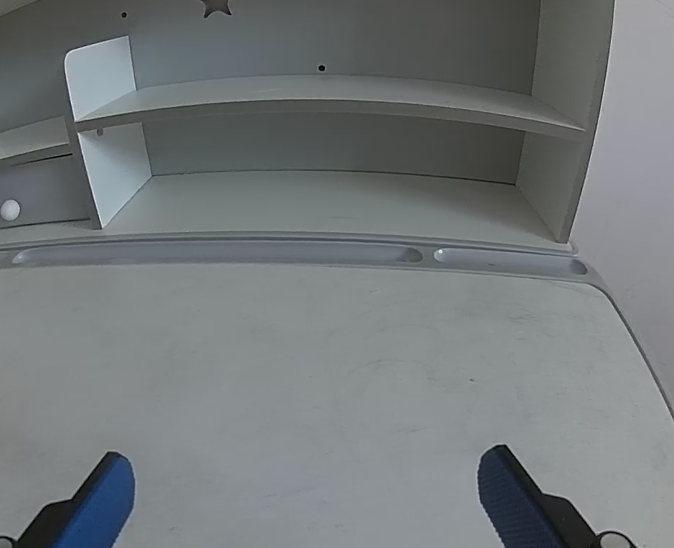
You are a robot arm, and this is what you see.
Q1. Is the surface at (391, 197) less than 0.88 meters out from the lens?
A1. yes

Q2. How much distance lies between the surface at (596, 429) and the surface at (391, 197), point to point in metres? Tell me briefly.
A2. Just about 0.324 meters.

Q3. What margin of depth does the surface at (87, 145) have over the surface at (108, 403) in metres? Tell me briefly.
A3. Roughly 0.144 meters farther from the camera.

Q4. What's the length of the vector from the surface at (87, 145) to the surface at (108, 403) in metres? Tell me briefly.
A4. About 0.280 meters apart.

